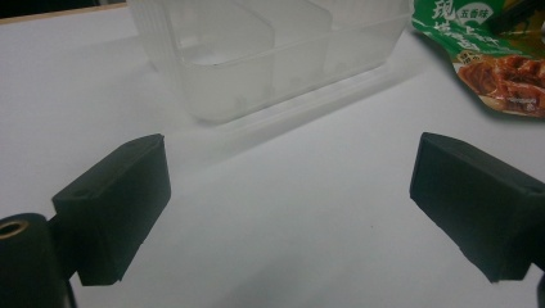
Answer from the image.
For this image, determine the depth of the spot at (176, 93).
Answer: 0.218 meters
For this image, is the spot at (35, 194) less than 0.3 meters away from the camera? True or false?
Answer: true
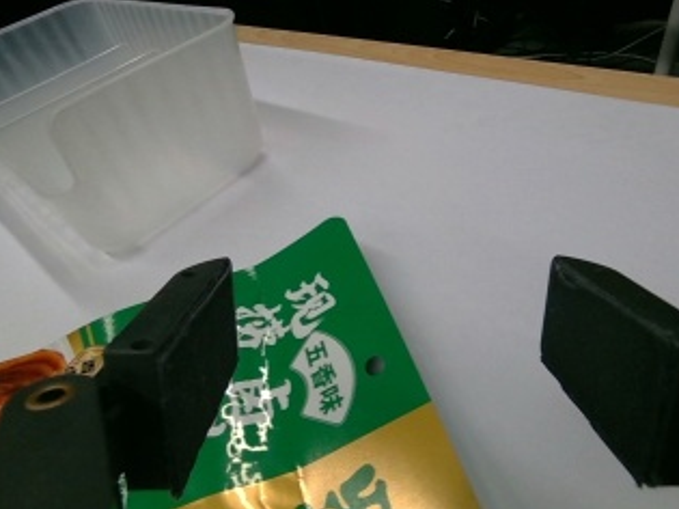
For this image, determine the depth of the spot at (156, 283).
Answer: 0.257 meters
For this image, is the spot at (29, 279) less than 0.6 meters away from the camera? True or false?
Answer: true
